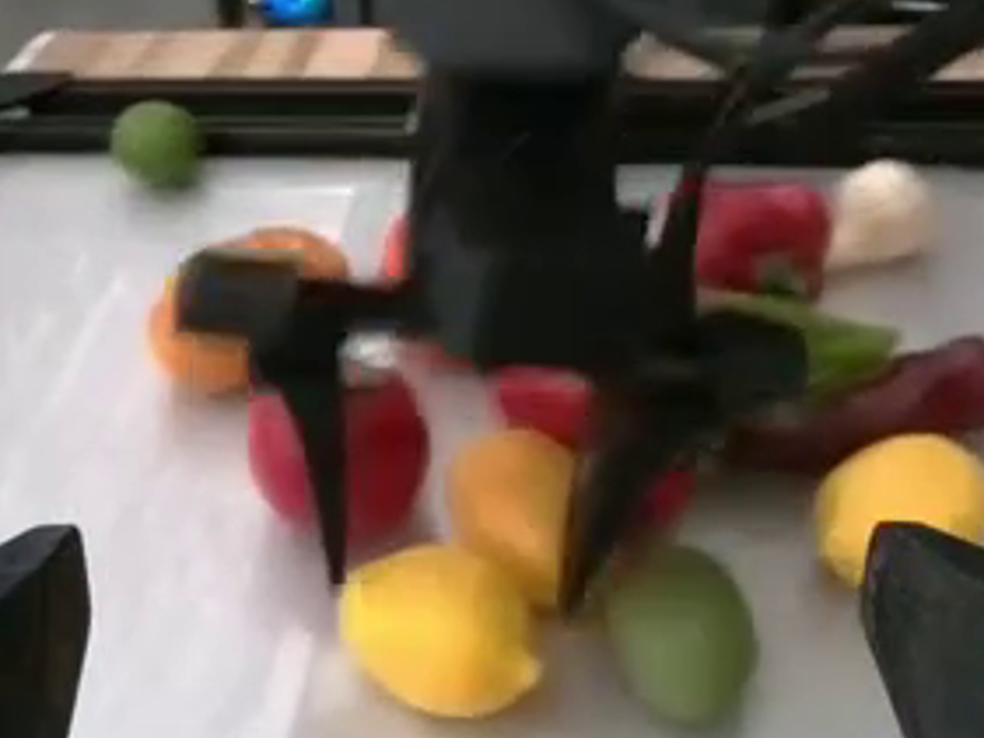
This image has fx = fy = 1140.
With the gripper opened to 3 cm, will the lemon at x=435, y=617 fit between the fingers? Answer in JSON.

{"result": false}

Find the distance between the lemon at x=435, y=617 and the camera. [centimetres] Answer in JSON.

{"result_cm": 34.9}

